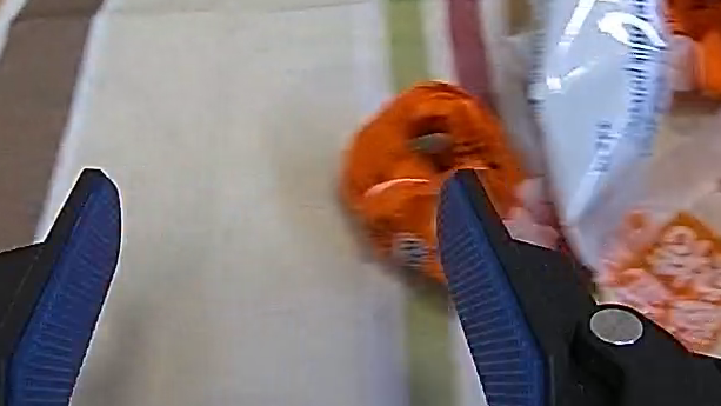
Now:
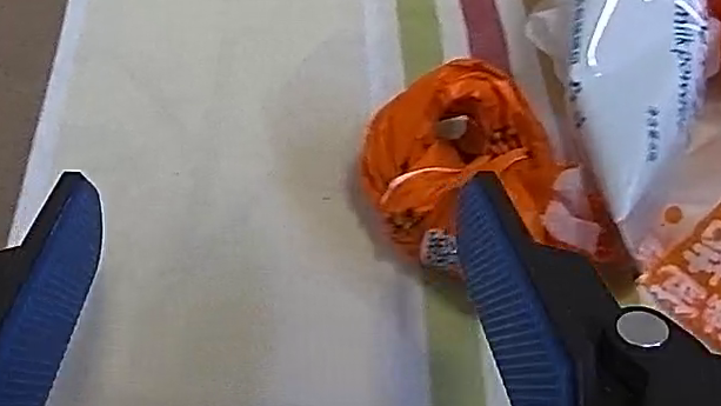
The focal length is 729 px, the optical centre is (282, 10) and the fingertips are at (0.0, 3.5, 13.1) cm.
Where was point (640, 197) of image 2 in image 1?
[590, 206]
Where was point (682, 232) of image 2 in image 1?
[646, 237]
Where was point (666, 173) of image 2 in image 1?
[621, 183]
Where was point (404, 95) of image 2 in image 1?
[380, 115]
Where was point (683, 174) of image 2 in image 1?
[644, 183]
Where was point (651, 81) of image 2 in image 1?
[604, 98]
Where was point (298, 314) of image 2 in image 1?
[287, 314]
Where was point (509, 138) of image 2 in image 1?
[474, 151]
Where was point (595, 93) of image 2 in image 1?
[553, 110]
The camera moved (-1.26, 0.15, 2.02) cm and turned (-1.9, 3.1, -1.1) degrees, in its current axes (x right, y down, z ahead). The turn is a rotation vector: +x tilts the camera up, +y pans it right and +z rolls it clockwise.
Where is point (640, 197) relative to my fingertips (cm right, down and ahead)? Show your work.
Same point in image 1: (590, 206)
Lens distortion: too large to triangulate
Depth ≈ 12.5 cm
Right of the camera ≈ 6.9 cm
Down from the camera ≈ 3.6 cm
From the fingertips = (right, down, depth) − fingertips = (6.9, 3.6, 12.5) − (0.0, 3.5, 13.1) = (6.9, 0.1, -0.6) cm
Is that point where the fingertips would close? no
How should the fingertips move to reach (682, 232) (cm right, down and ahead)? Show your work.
Same point in image 1: (646, 237)
Lens distortion: too large to triangulate
Depth ≈ 14.8 cm
Right of the camera ≈ 9.5 cm
Down from the camera ≈ 5.3 cm
From the fingertips = (right, down, depth) − fingertips = (9.5, 5.3, 14.8) − (0.0, 3.5, 13.1) = (9.5, 1.8, 1.7) cm
Is that point where the fingertips would close? no
